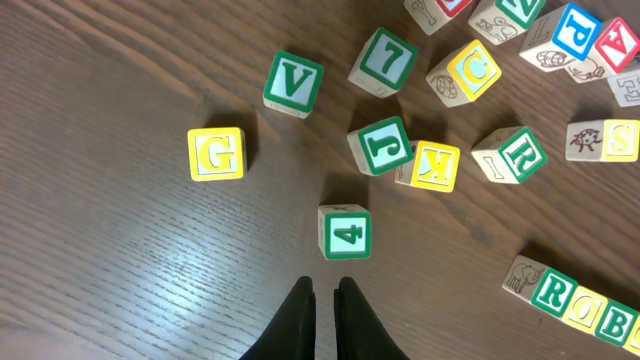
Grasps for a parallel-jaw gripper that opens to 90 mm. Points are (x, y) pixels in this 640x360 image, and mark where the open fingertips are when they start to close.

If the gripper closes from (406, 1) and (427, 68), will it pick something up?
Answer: No

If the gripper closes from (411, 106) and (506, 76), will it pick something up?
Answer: Yes

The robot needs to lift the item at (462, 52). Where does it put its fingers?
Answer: [[422, 50], [482, 108]]

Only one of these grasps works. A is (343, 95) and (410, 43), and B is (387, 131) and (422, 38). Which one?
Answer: A

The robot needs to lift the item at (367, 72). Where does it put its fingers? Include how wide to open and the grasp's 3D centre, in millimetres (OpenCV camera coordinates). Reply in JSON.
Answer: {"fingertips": [[343, 49], [409, 88]], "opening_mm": 53, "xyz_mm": [38, -77, 223]}

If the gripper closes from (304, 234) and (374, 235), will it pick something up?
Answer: Yes

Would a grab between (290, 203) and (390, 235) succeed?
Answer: Yes

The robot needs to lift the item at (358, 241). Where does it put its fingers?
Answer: [[303, 229], [376, 226]]

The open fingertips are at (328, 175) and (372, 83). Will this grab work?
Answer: No

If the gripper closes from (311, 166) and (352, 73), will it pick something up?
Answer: No

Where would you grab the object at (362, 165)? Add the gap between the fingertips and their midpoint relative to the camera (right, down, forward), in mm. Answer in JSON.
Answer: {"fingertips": [[385, 194], [406, 113]], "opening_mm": 59, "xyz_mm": [52, -18, 230]}

